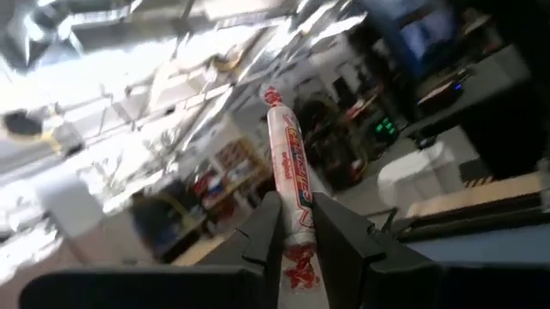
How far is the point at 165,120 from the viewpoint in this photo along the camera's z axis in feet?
12.697

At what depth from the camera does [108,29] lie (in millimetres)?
2680

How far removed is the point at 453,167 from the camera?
1514mm

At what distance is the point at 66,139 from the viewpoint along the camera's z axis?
10.312 ft

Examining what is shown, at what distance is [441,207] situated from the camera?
0.684m

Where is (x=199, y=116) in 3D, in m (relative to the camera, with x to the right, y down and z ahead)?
(-1.140, -0.607, 4.120)

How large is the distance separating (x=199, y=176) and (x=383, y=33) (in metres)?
3.338

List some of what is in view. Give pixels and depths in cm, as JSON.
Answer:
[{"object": "thin pink-white stick candy", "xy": [288, 167], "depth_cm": 10.5}]

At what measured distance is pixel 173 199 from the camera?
360.9 cm

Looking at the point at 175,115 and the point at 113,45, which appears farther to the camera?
the point at 175,115

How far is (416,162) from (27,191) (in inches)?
154.77

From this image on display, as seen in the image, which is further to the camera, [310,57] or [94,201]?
[310,57]

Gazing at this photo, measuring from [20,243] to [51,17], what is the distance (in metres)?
2.390

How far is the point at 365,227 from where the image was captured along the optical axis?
7.2 centimetres

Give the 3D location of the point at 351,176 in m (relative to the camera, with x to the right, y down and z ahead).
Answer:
(1.163, 0.300, 4.372)

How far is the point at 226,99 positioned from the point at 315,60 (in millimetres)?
1586

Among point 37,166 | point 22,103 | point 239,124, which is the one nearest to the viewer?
point 22,103

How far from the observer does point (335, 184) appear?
4471mm
